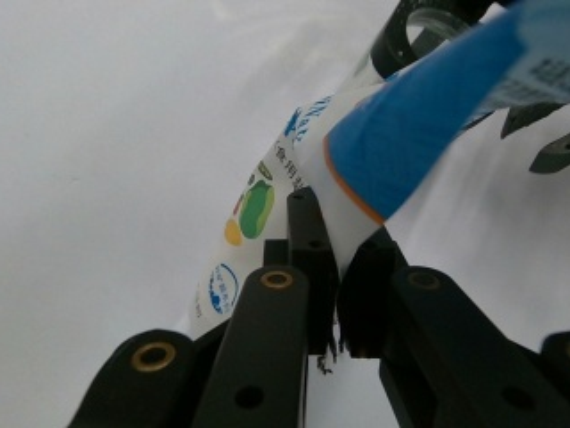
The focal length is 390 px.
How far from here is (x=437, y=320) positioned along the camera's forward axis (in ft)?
0.208

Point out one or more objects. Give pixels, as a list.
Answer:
- bag (301, 168)

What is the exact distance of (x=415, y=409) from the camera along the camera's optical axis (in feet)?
0.220

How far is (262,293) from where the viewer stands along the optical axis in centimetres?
7.1

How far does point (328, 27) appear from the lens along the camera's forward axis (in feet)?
1.005

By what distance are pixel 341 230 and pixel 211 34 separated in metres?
0.227

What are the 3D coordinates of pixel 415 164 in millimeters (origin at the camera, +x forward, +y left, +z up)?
(78, -26, 10)

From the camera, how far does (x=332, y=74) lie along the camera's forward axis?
289mm

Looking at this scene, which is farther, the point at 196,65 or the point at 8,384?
the point at 196,65

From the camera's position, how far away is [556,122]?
0.359 metres

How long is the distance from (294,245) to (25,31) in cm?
23.9

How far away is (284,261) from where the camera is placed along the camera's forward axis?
0.091 metres

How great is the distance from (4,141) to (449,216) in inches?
10.88

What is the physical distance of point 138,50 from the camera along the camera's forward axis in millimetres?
244

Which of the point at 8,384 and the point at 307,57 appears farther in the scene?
the point at 307,57

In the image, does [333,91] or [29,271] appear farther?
[333,91]

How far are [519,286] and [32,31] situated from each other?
0.356 m

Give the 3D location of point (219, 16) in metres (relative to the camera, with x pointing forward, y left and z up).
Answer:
(0.275, 0.047, 0.141)
